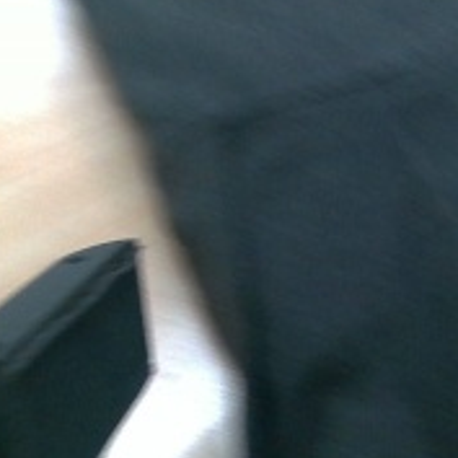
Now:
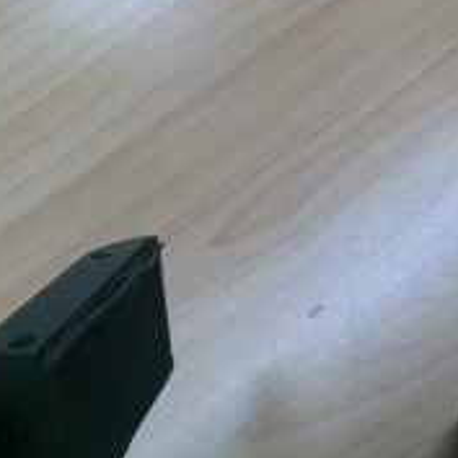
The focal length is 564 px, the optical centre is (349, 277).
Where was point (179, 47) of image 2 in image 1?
out of view
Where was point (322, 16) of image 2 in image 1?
out of view
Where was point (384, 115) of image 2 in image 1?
out of view
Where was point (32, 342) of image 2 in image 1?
on the gripper
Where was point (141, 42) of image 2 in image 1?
out of view
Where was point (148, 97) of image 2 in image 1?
out of view
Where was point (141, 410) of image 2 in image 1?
on the gripper
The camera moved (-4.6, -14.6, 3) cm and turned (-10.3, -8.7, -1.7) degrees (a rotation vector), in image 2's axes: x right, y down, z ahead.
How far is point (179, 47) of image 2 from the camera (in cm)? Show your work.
Match in image 1: out of view, so can't triangulate
Estimated depth ~ 19.5 cm
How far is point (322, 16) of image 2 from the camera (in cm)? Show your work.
Match in image 1: out of view, so can't triangulate
Estimated depth ~ 20.0 cm
